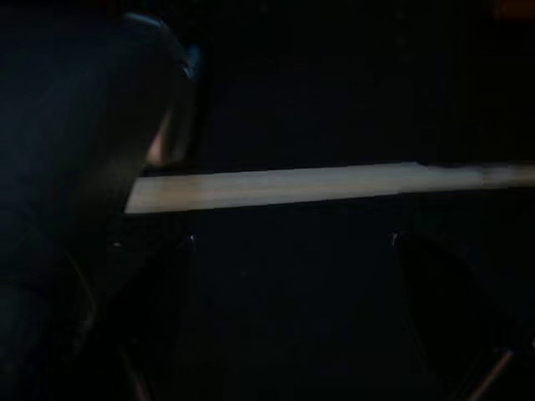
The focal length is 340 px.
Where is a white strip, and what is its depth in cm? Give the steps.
Location: (249, 188)
Opposite edges: (329, 168), (331, 198)
Size in pixels = √((331 − 329)² + (198 − 168)²) = 30 px
Real size ≈ 5.3 cm
Depth = focal length × real size / size in pixels = 340 × 5.3 / 30 = 60.1 cm
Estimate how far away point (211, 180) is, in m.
0.563
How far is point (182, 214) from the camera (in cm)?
57.1
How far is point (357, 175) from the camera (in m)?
0.578
